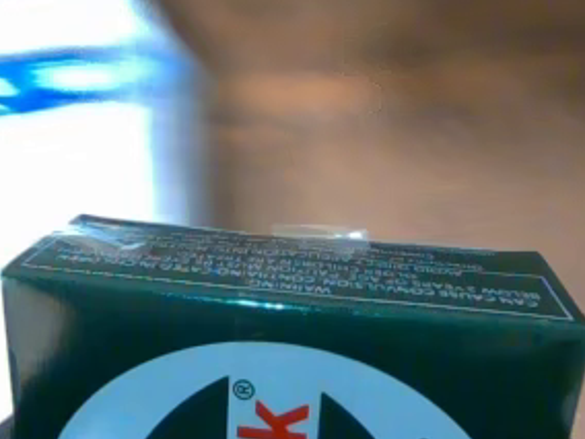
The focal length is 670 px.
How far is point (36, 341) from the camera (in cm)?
6.8
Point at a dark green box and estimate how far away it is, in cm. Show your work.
Pixel: (295, 396)
Edge pixels: (15, 406), (575, 406)
Span in pixels = 575 - 15 = 560 px
True span ≈ 5.7 cm
Distance = focal length * true span / span in pixels = 670 * 5.7 / 560 = 6.8 cm
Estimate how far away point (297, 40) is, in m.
0.260
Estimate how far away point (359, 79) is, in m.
0.255
